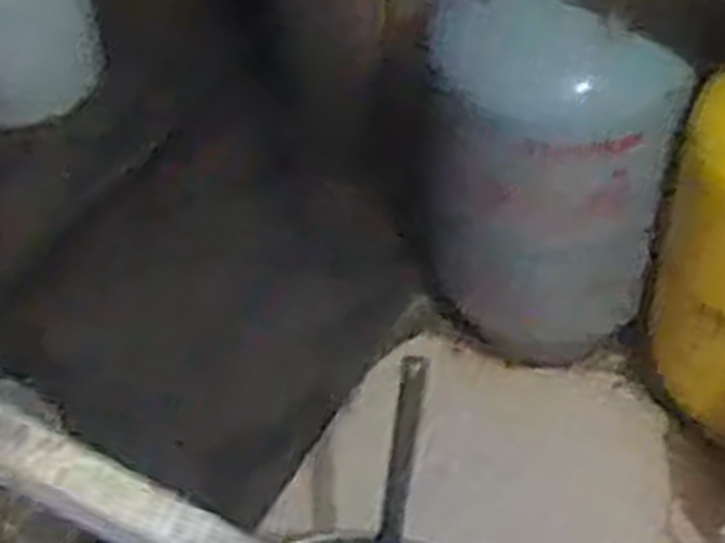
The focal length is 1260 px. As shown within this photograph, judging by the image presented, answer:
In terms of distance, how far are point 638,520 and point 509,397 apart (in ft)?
0.729

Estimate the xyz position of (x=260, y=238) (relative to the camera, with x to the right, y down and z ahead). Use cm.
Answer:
(-14.9, -4.9, 189.3)

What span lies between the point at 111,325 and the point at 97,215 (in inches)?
6.32

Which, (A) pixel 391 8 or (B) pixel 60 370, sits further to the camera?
(B) pixel 60 370

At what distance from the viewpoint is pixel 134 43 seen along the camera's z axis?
185.2cm

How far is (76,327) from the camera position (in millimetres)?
1865

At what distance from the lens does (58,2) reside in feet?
6.577

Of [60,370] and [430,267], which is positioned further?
[60,370]

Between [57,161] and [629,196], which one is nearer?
[629,196]

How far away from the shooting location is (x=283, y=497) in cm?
157.0

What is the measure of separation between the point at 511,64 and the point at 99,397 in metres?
0.815

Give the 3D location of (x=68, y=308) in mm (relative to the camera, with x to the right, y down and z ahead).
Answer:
(-417, 53, 1861)

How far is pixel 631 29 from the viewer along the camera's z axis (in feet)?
4.231

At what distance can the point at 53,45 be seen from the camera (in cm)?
204.3

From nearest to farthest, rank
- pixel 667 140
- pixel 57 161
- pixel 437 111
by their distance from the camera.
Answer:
pixel 667 140 → pixel 437 111 → pixel 57 161

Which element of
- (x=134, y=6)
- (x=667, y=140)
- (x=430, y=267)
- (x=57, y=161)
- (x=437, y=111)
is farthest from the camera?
(x=134, y=6)

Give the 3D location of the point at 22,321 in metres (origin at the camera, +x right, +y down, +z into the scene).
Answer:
(-0.479, 0.071, 1.850)

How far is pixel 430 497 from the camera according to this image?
1.555m

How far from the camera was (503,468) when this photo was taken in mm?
1549

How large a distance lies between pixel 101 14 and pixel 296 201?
516 mm

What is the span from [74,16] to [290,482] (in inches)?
35.07

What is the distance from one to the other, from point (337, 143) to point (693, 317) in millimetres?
593

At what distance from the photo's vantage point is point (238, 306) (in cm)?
188.1
